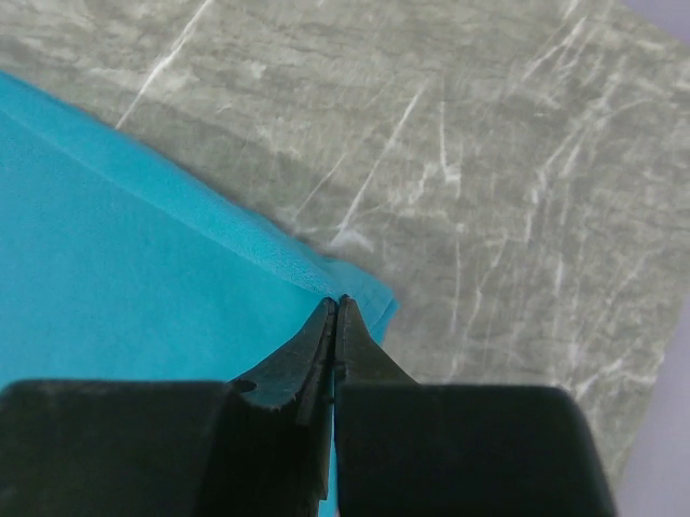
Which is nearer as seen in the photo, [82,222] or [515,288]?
[82,222]

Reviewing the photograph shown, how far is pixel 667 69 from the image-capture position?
0.277 meters

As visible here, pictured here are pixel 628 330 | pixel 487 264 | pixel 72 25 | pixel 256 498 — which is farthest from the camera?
pixel 628 330

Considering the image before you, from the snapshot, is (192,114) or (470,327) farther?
(470,327)

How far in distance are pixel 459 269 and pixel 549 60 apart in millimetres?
137

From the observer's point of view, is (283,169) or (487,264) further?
(487,264)

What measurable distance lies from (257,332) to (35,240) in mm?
110

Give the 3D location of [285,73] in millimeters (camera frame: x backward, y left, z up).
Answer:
(-215, 35, 93)

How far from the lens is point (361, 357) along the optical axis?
3.67 inches

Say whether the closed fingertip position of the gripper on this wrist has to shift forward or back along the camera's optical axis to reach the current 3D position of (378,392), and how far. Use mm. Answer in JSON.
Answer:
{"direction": "back", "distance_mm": 115}

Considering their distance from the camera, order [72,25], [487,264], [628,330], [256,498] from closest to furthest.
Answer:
[256,498] → [72,25] → [487,264] → [628,330]

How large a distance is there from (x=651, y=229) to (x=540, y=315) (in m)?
0.102

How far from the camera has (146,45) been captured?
198mm

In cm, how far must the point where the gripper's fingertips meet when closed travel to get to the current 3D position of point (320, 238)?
8.5

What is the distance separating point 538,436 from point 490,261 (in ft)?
0.774

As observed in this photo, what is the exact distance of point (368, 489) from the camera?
2.9cm

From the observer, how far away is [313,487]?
0.073 meters

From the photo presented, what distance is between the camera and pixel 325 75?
220mm

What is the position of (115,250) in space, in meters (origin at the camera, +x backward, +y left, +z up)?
(-0.200, 0.112, 0.003)

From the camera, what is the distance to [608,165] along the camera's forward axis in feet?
0.894

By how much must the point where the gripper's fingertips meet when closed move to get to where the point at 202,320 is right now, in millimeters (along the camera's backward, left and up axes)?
(-62, 70, -14)

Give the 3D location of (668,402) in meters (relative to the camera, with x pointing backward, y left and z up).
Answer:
(-0.307, -0.231, -0.107)

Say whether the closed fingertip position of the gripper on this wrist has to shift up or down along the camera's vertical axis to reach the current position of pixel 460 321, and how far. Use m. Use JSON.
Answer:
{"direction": "down", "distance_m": 0.021}

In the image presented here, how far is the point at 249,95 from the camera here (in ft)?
0.695

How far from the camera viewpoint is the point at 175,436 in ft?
0.104

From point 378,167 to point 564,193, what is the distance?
12.4cm

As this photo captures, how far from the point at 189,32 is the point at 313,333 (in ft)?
0.564
